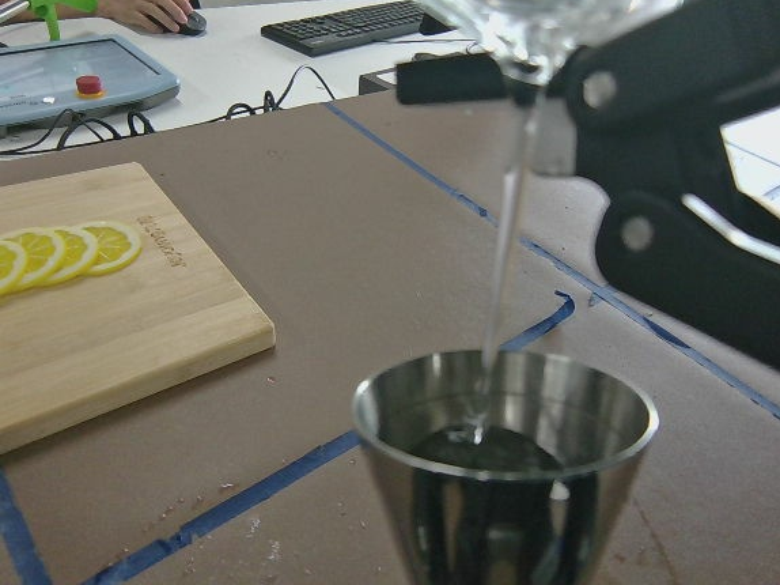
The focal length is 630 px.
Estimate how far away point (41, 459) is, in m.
0.316
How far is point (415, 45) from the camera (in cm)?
125.9
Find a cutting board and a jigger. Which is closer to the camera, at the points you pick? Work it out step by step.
Cutting board: pixel (91, 346), depth ≈ 35.8 cm
Jigger: pixel (487, 517), depth ≈ 15.2 cm
Depths: 15.2 < 35.8
Answer: jigger
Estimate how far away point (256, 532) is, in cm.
30.1
